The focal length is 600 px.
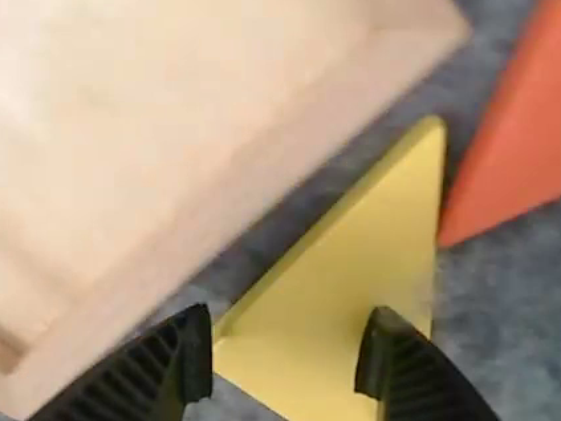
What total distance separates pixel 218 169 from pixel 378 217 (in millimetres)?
30

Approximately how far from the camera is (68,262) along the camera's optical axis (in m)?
0.119

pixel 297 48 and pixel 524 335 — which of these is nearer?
pixel 297 48

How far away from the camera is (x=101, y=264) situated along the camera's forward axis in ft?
0.393

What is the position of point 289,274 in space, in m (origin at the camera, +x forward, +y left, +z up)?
(0.114, -0.002, -0.012)

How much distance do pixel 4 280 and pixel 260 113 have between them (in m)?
0.064

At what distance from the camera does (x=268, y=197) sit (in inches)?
4.12

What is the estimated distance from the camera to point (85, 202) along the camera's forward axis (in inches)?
4.46

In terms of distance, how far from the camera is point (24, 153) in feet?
0.357

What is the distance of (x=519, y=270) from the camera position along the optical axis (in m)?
0.122

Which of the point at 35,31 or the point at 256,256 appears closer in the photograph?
the point at 35,31

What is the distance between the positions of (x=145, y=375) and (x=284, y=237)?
3.8 centimetres

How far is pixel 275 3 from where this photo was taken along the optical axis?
9.7cm

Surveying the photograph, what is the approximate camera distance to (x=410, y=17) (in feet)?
0.300

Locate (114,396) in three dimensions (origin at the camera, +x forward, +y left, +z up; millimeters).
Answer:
(94, 27, -30)

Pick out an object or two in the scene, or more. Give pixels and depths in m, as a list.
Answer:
- tray (149, 84): 0.103 m
- yellow triangle (348, 303): 0.118 m

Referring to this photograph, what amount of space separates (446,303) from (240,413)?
5.4 centimetres
